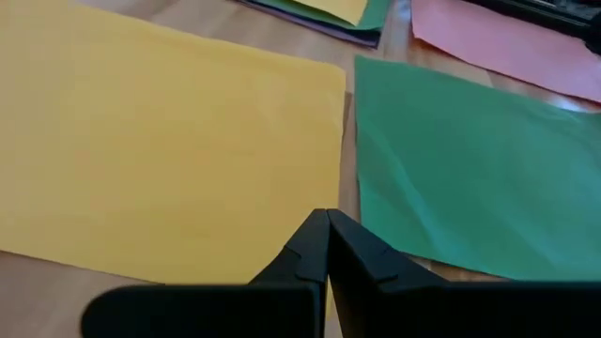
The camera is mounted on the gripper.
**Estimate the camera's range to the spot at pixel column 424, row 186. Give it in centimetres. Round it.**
Approx. 23 centimetres

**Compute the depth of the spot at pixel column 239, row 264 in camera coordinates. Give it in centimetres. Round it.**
Approx. 16 centimetres

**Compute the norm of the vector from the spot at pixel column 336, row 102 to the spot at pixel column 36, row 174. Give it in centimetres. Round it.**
Approx. 22 centimetres

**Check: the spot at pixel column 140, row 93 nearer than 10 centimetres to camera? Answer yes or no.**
No

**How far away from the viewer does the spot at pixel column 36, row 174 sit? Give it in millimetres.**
Approx. 173 millimetres

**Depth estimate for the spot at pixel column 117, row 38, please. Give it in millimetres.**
Approx. 270 millimetres

